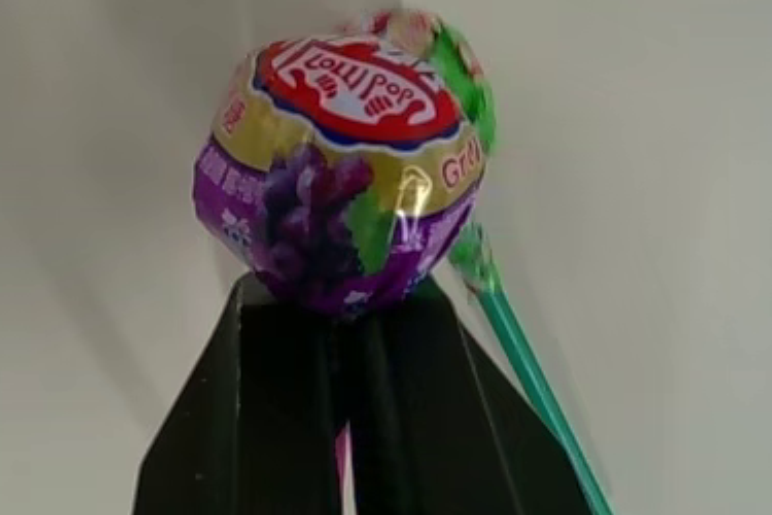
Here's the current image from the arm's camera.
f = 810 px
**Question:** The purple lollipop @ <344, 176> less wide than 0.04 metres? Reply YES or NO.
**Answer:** YES

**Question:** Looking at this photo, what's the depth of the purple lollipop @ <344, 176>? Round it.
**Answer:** It's about 7 centimetres away.

